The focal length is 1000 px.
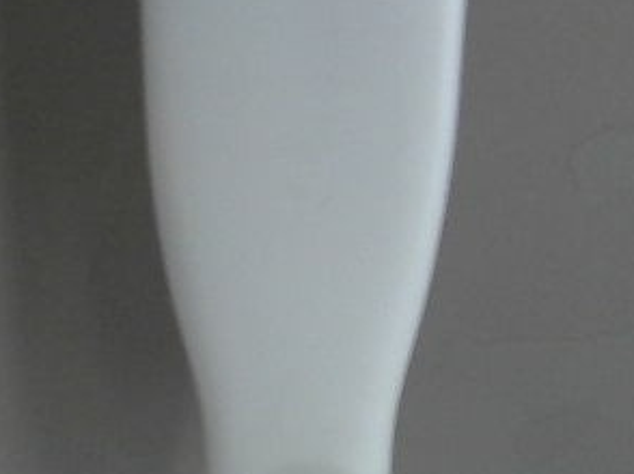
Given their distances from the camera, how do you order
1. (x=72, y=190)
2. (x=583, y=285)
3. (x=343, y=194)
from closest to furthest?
(x=343, y=194), (x=72, y=190), (x=583, y=285)

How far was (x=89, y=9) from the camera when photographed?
199 mm

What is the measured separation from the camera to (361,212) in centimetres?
14.9

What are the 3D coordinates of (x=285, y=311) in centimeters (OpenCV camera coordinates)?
(-0.5, 1.1, 14.7)

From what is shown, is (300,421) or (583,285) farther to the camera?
(583,285)

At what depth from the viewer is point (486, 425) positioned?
0.777 feet

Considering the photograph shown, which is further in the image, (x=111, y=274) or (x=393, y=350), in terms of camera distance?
(x=111, y=274)

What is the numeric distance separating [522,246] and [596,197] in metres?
0.020

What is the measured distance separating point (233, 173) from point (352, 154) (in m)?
0.018

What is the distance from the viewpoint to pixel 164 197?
5.82 inches

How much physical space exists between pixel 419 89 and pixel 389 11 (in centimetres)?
1.2

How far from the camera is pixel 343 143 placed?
0.485 ft

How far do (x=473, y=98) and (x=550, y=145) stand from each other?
21mm

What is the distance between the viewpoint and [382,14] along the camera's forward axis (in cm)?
15.0

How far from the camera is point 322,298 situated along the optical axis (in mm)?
148

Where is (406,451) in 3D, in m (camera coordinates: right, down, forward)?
(0.021, 0.050, 0.233)

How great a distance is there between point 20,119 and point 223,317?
0.078m

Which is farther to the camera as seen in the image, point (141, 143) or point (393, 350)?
point (141, 143)

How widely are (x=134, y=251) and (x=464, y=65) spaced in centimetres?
8.0

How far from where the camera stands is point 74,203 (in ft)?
0.669

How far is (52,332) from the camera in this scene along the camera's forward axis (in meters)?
0.207

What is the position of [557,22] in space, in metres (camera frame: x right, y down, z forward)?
(0.050, -0.045, 0.224)

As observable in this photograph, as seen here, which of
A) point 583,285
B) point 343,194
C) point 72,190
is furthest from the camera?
point 583,285
